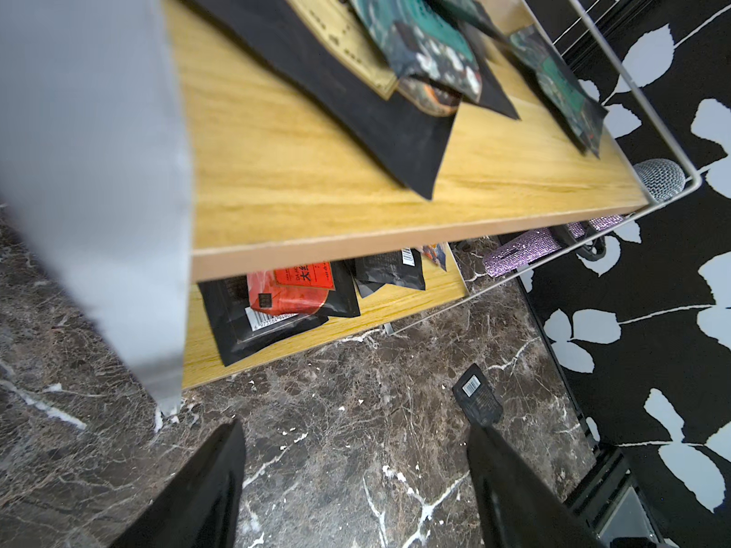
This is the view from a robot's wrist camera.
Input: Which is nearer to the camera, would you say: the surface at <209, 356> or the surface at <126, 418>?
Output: The surface at <209, 356>.
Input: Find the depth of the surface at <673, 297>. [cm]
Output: Around 56.4 cm.
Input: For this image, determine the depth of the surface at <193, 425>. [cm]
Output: Around 31.0 cm.
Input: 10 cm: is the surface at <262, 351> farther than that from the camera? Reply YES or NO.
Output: YES.
